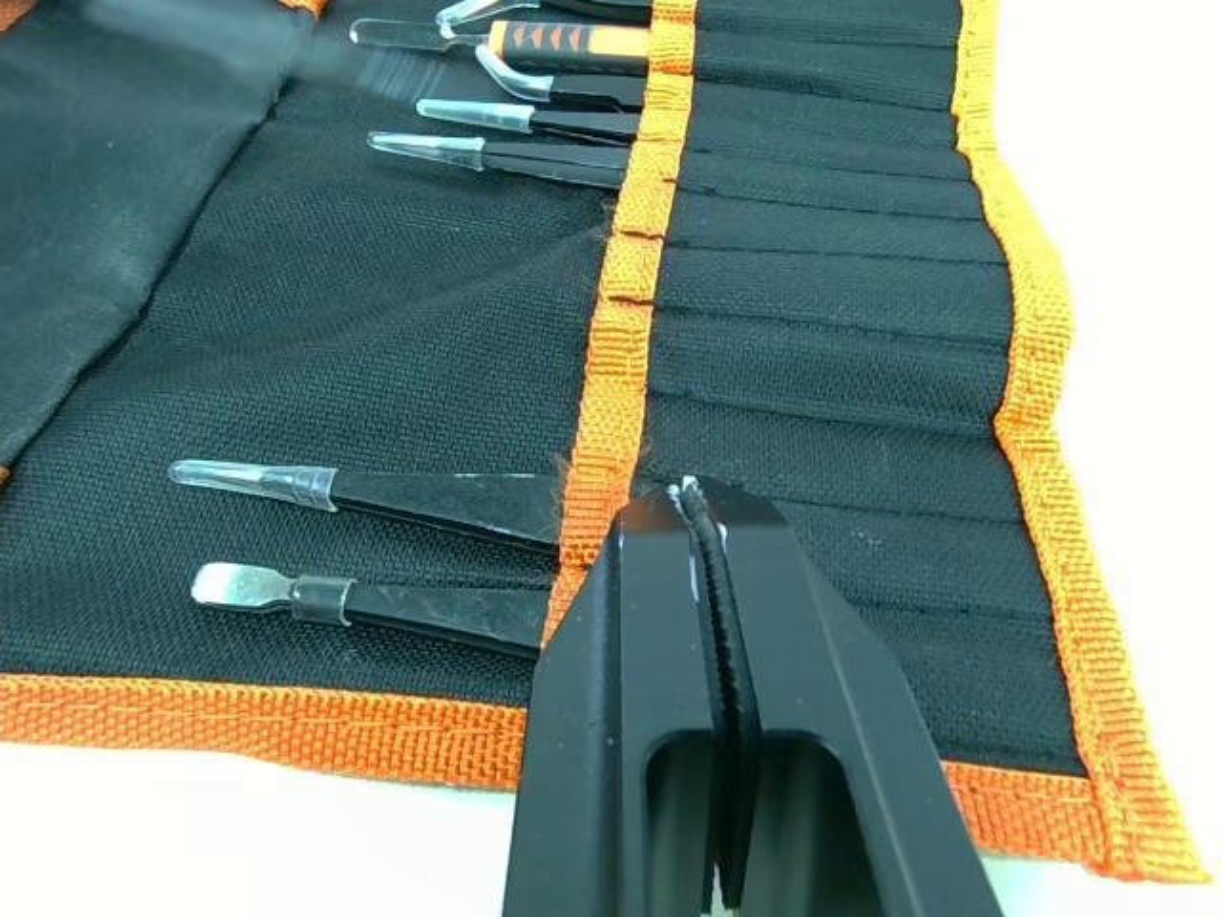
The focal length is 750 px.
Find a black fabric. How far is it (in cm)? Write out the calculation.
Pixel: (829, 362)
Opposite edges: (647, 424), (1007, 370)
Span in the image = √((1007 − 647)² + (424 − 370)²) = 364 px
Real span ≈ 5.6 cm
Distance = focal length × real span ÷ span in the image = 750 × 5.6 ÷ 364 = 11.5 cm
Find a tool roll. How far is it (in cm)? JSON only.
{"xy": [812, 310], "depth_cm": 11.9}
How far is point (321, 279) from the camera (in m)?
0.131
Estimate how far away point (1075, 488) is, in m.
0.105
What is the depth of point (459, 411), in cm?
11.2
